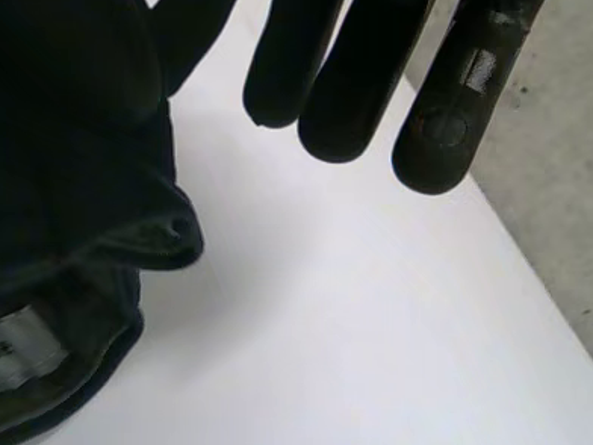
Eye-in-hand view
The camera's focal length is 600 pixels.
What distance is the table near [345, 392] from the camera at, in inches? About 9 in from the camera.
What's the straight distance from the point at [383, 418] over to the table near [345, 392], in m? About 0.02 m.
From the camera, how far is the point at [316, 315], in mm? About 239 mm from the camera.
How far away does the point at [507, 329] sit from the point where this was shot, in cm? Maybe 41 cm.
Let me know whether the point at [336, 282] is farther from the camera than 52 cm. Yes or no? No.
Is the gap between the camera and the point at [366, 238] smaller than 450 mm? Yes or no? Yes.
